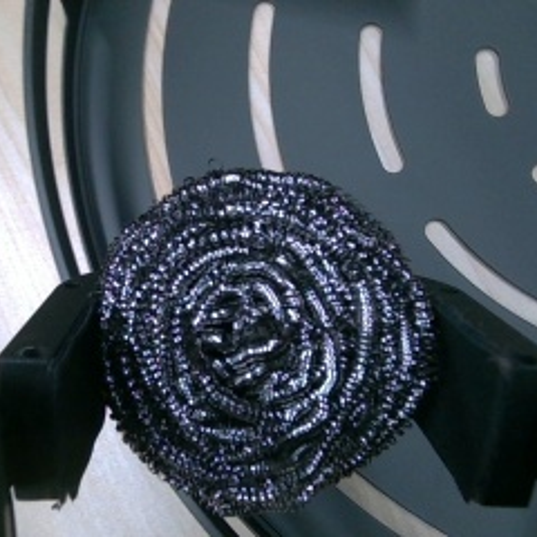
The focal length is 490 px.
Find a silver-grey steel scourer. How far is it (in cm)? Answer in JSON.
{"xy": [267, 316], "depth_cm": 7.6}
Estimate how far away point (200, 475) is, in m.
0.077
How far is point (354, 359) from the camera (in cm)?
7.6
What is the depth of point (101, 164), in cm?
18.2
